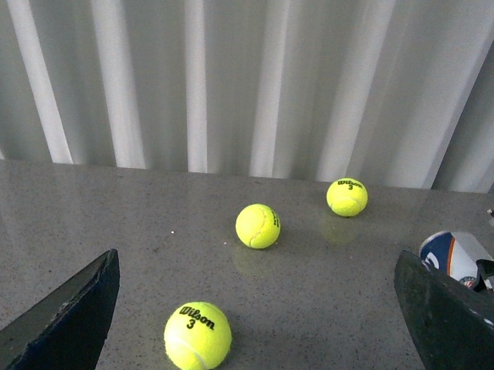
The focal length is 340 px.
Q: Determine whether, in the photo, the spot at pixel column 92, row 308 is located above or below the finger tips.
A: below
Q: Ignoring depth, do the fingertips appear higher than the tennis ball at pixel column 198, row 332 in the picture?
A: yes
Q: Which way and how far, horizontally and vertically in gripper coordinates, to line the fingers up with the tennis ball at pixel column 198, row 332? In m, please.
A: 0.032 m to the left, 0.207 m down
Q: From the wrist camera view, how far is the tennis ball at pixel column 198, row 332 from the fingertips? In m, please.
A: 0.249 m
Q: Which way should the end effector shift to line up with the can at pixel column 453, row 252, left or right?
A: right
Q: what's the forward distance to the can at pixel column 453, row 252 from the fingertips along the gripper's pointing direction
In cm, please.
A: 20.6 cm
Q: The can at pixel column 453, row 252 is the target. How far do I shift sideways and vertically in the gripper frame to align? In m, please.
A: 0.243 m to the right, 0.169 m down
